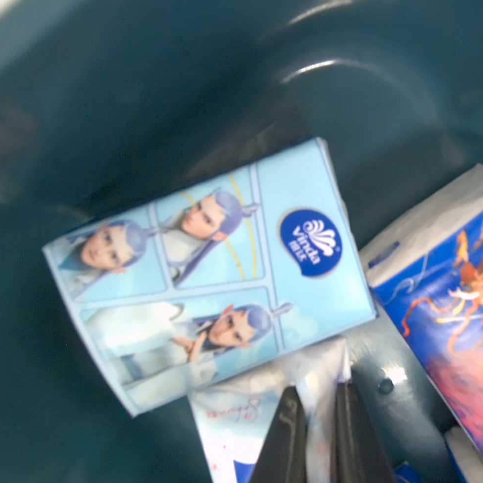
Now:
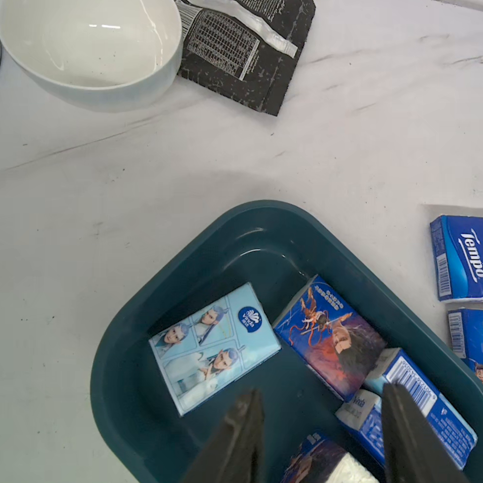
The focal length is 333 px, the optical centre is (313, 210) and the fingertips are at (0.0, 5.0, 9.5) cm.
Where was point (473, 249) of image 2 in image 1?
out of view
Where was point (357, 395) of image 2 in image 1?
out of view
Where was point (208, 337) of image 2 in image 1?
[198, 270]
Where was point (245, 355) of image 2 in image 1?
[288, 324]
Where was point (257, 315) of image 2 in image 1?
[332, 236]
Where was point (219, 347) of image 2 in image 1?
[224, 298]
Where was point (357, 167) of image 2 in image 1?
out of view
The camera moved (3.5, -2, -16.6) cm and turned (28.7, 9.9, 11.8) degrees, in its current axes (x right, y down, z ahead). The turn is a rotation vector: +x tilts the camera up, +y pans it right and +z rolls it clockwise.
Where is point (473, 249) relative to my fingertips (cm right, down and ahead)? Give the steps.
In image 1: out of view, so can't triangulate
Depth ≈ 30.1 cm
Right of the camera ≈ 14.4 cm
Down from the camera ≈ 3.3 cm
Offset = (right, down, depth) − fingertips = (14.4, 3.3, 30.1) − (0.0, 5.0, 9.5) = (14.4, -1.7, 20.6) cm
Is that point where the fingertips would close? no
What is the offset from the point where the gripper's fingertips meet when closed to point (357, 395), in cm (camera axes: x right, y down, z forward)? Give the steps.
In image 1: out of view, so can't triangulate
Depth ≈ 23.9 cm
Right of the camera ≈ 3.2 cm
Down from the camera ≈ 12.5 cm
Offset = (right, down, depth) − fingertips = (3.2, 12.5, 23.9) − (0.0, 5.0, 9.5) = (3.2, 7.5, 14.4) cm
Is that point where the fingertips would close? no
